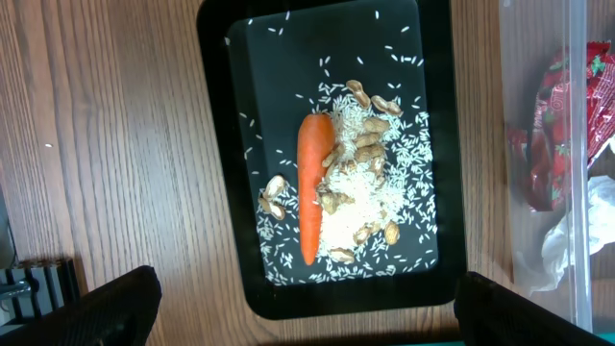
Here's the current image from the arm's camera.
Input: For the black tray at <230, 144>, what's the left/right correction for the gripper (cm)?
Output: For the black tray at <230, 144>: 7.0 cm left.
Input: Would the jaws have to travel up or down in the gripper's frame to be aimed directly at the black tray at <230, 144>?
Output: It's down in the gripper's frame.
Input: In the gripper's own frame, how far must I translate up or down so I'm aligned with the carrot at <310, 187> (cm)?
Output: You'd move 5.4 cm down.
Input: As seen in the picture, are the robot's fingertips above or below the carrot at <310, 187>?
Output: In the picture, the robot's fingertips are below the carrot at <310, 187>.
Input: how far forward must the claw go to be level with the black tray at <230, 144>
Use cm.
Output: Still 19.1 cm.
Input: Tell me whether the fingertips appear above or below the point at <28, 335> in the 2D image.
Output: The fingertips appear above the point at <28, 335> in the 2D image.
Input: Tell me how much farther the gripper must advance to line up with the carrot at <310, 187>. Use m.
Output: About 0.161 m along the axis.
